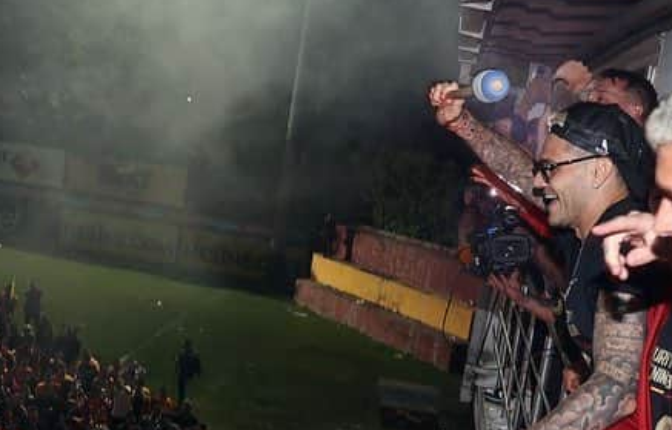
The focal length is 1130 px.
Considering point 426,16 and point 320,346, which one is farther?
point 426,16

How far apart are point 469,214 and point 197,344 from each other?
10.6 m

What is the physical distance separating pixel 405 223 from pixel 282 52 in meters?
8.19

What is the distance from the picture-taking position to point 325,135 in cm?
2763

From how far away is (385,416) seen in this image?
18.3m

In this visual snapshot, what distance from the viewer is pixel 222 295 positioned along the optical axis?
25217mm

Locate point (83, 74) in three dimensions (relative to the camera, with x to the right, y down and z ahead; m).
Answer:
(-6.58, -3.69, 29.27)

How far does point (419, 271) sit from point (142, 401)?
27.6ft

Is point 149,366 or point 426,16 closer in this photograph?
point 149,366

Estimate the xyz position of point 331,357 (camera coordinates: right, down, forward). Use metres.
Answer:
(-0.09, 2.72, 21.58)

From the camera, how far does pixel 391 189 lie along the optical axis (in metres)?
22.9

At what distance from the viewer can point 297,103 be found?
27.6 metres

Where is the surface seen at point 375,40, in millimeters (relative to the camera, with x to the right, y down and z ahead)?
(900, -4143, 27835)

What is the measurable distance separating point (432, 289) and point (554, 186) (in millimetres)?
17100

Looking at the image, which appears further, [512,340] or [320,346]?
[320,346]

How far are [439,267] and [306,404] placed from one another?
3.38 meters

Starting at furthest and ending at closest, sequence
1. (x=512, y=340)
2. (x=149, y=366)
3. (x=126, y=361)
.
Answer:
(x=149, y=366), (x=126, y=361), (x=512, y=340)

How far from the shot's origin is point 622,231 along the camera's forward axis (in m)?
2.26

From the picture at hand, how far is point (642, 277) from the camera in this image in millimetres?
3129

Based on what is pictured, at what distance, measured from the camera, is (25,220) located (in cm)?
2790

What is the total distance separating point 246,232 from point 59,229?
16.1 ft

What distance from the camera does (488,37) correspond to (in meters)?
9.19

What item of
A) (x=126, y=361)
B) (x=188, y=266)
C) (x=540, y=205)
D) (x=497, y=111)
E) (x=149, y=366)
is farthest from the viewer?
(x=188, y=266)
